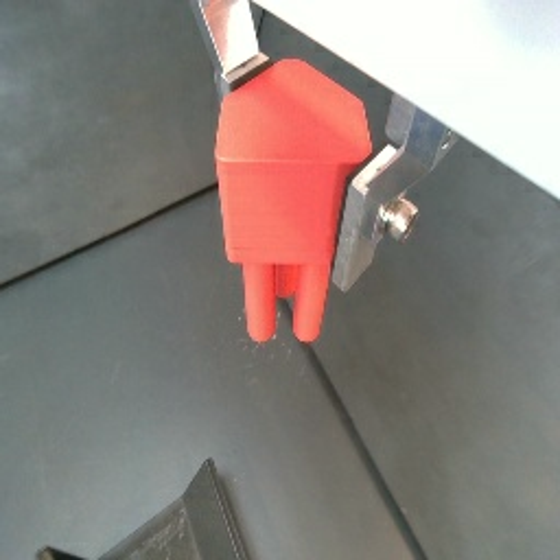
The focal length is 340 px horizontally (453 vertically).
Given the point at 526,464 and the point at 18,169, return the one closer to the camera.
I'd say the point at 526,464.
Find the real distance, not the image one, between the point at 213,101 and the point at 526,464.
Straight line: 41.1 cm.
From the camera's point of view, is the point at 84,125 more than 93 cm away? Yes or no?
no
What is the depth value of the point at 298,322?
18.4 cm, roughly.
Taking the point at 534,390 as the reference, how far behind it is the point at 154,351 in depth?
Estimated 11.6 cm.
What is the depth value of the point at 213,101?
Somewhere near 42.9 cm.
